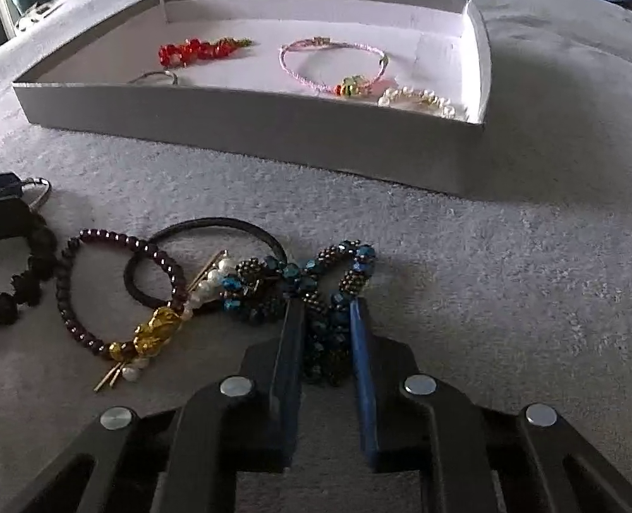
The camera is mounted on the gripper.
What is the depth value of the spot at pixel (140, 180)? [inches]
6.8
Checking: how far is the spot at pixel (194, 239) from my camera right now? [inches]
5.9
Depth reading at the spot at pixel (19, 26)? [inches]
44.1
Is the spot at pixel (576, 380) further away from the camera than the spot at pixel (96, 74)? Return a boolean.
False
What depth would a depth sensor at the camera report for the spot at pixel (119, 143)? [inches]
7.6
